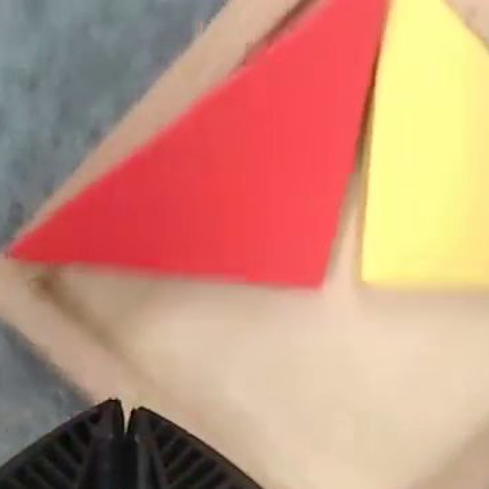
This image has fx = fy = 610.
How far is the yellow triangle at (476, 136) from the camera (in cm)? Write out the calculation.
True size: about 5.1 cm
Endpoints: (476, 35), (476, 288)
Apparent size = 288 - 35 = 253 px
Distance from the camera = focal length * true size / apparent size = 610 * 5.1 / 253 = 12.3 cm
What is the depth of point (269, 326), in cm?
14.4
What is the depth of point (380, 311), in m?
0.142
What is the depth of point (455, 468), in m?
0.147
